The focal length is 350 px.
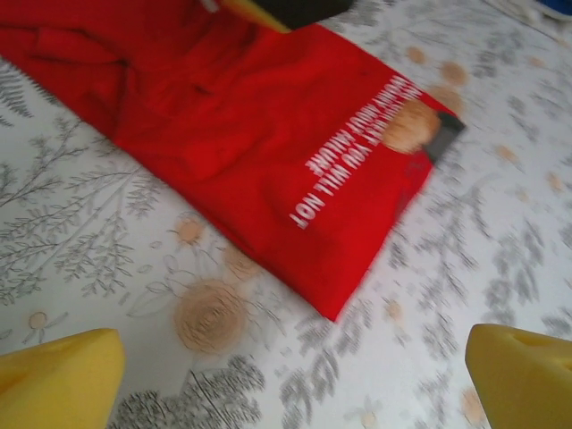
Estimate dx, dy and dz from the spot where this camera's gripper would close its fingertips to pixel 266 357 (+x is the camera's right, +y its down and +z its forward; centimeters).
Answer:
(-1.4, 4.5, 9.9)

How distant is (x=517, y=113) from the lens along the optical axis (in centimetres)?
31.4

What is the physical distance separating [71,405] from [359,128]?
21.2 centimetres

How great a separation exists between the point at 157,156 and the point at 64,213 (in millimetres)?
64

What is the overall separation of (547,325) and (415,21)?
0.29 meters

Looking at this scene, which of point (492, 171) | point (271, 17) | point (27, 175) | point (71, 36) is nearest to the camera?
point (271, 17)

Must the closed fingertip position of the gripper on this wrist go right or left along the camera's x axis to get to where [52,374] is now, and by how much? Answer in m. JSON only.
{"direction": "left", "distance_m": 0.049}

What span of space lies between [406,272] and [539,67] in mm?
283

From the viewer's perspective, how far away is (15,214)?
0.20 metres

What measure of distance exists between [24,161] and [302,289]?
0.19 meters

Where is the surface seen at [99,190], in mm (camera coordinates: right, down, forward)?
(-117, -15, 214)

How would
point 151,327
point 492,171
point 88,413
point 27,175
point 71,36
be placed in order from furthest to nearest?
point 492,171, point 71,36, point 27,175, point 151,327, point 88,413

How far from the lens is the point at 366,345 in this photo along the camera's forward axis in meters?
0.20

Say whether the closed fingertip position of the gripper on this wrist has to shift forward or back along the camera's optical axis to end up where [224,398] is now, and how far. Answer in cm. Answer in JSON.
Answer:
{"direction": "forward", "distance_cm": 8.7}

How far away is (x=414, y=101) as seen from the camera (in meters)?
0.26

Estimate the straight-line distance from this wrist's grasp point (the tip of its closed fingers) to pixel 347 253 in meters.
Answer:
0.11

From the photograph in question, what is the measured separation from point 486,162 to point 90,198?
293mm

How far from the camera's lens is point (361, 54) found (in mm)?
274

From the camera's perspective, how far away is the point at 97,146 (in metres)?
0.23

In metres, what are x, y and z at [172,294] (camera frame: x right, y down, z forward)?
(-0.066, 0.045, 0.197)

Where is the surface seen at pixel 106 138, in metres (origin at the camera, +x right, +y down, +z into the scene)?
(-0.121, -0.051, 0.230)

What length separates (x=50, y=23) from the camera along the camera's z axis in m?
0.23

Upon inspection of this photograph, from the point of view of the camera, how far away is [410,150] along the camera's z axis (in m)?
0.24

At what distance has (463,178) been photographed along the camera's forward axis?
0.27 metres

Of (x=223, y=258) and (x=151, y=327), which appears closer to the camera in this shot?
(x=151, y=327)

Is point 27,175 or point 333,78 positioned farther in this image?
point 333,78
